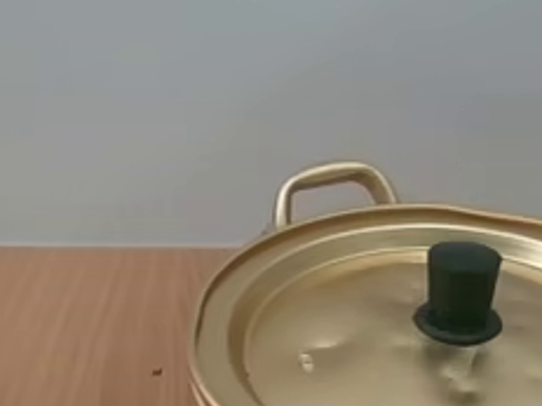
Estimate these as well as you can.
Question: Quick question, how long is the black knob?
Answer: 3.2 cm

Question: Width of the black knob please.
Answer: 2.0 cm

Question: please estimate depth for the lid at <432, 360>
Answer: 27.3 cm

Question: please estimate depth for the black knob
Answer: 27.8 cm

